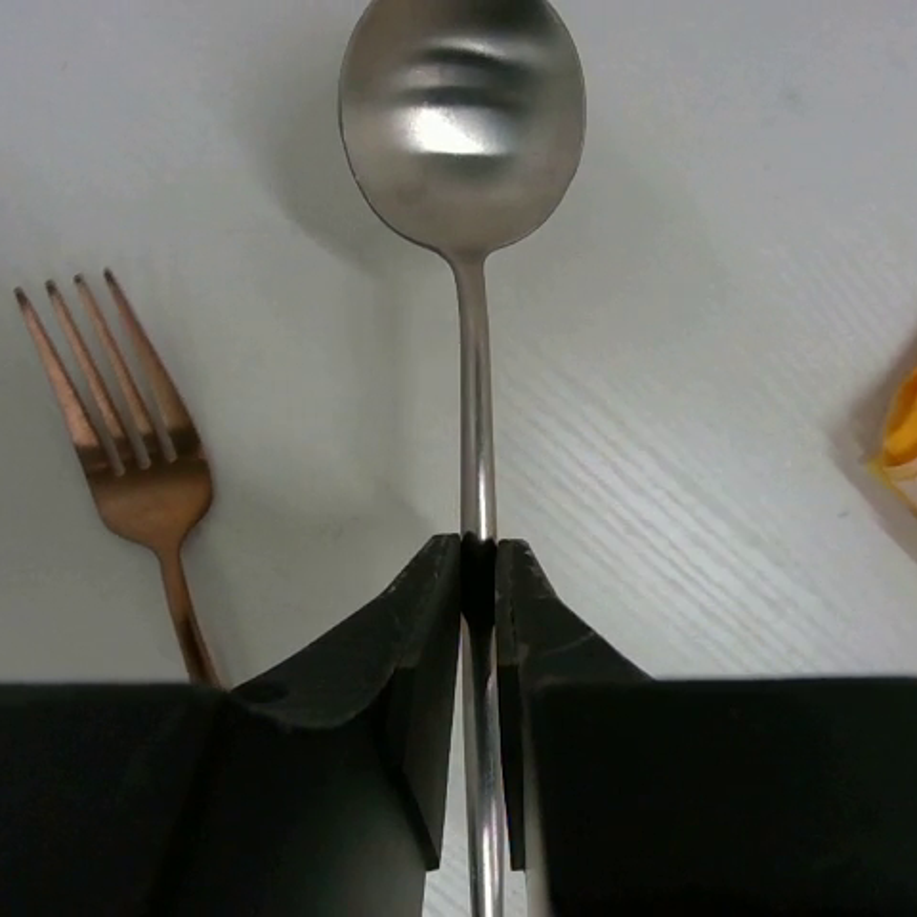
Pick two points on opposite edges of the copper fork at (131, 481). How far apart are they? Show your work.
Physical size ≈ 2.5 cm
Edges: (92, 496), (202, 454)
Size in the image = √((202 - 92)² + (496 - 454)²) = 118 px
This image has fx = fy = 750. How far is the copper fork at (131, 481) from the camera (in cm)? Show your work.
Distance from the camera = focal length × physical size / size in the image = 750 × 2.5 / 118 = 15.9 cm
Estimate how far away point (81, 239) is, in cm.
16.7
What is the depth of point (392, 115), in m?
0.139
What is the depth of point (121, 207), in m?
0.169
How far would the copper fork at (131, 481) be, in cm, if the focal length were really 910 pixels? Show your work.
Distance from the camera = focal length × physical size / size in the image = 910 × 2.5 / 118 = 19.3 cm
